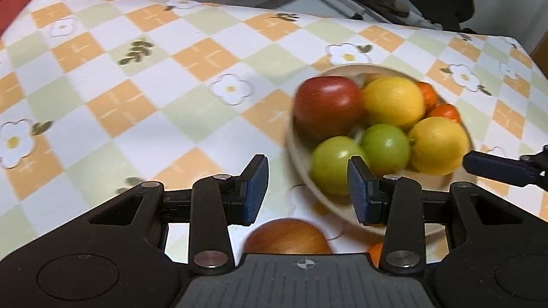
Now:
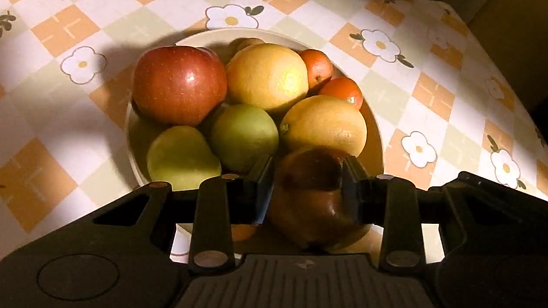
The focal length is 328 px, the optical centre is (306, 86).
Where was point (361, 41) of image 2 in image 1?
[450, 74]
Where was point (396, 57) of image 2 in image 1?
[478, 87]
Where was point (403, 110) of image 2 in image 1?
[486, 130]
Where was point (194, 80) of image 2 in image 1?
[349, 102]
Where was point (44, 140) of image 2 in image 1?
[205, 149]
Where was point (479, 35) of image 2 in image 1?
[540, 65]
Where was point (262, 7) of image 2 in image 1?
[370, 46]
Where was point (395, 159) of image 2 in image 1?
hidden
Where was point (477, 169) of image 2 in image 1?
hidden
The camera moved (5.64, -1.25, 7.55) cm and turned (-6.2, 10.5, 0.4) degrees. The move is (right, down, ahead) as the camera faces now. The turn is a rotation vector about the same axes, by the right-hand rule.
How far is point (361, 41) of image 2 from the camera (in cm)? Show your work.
Match in image 1: (450, 74)
Lens distortion: too large to triangulate
Depth: about 39.0 cm
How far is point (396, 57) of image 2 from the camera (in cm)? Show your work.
Match in image 1: (478, 87)
Lens distortion: too large to triangulate
Depth: about 39.4 cm
